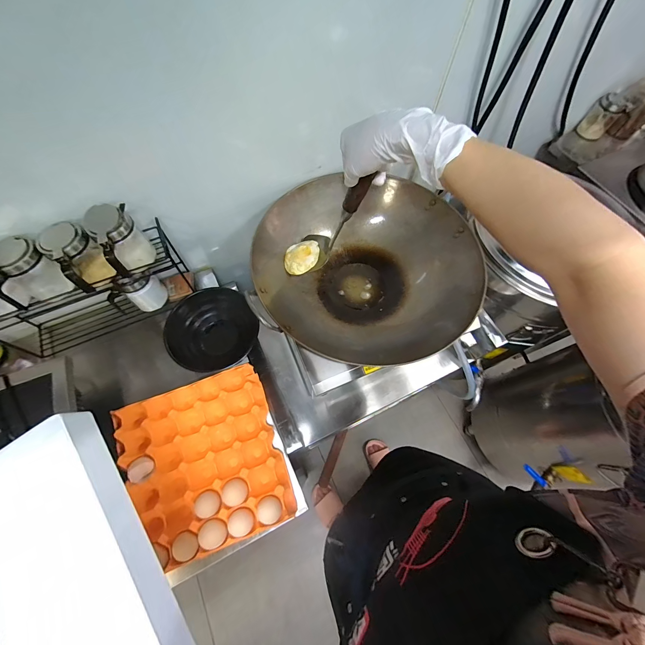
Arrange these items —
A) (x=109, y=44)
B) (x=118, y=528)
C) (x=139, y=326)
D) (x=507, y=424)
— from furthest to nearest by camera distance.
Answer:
(x=507, y=424)
(x=139, y=326)
(x=109, y=44)
(x=118, y=528)

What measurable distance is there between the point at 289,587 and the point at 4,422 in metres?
1.122

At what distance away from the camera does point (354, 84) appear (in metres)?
0.733

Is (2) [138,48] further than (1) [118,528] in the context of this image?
Yes

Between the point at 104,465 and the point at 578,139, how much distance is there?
1420mm

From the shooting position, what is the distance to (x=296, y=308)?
0.645 metres

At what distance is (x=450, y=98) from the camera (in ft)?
2.144

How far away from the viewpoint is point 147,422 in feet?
1.889

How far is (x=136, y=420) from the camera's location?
600 mm

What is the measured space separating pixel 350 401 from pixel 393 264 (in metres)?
0.364

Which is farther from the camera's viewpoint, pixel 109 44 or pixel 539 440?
pixel 539 440

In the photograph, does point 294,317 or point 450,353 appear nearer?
point 294,317

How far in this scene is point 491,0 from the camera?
0.514 m

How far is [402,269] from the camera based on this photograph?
71.0 centimetres

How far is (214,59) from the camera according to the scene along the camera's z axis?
0.729 metres

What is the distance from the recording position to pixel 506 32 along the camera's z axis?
0.590 meters

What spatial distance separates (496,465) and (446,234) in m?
0.990

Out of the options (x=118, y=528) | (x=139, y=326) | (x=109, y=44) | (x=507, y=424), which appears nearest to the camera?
(x=118, y=528)

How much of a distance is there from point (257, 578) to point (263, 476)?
88.2cm

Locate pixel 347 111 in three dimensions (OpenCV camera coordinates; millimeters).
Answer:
(66, -551, 777)

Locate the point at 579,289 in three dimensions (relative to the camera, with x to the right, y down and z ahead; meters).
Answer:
(0.216, -0.028, 0.249)

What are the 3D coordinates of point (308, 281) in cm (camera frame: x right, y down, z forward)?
(-3.3, -9.7, 69.9)

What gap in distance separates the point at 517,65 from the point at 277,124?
0.567 m
